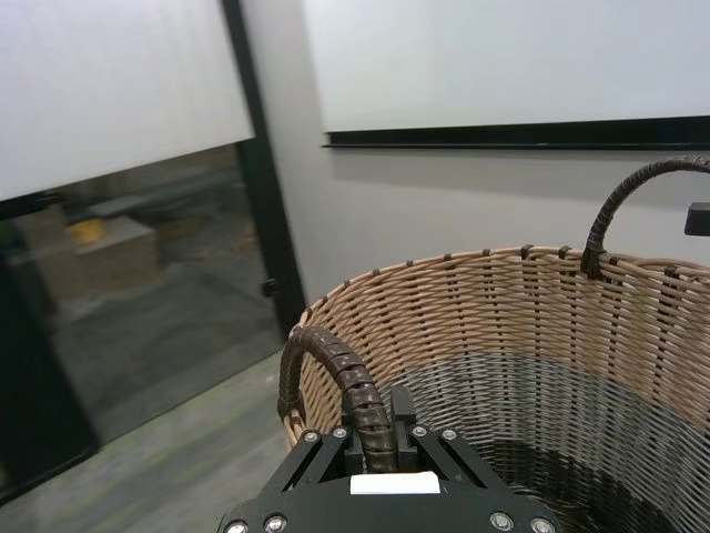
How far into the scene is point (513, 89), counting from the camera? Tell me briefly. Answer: It's 0.95 metres away.
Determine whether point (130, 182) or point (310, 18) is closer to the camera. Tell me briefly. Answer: Point (310, 18) sits closer.
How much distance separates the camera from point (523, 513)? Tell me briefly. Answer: Approximately 0.10 metres.
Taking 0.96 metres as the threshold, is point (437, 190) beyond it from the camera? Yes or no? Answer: Yes
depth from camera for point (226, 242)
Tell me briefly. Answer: Somewhere near 1.84 metres.
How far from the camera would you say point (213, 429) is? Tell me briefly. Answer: It's about 1.75 metres away.
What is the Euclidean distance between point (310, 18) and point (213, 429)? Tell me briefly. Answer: 1.55 metres or so.
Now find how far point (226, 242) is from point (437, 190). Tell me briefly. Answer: Roughly 0.98 metres in a straight line.
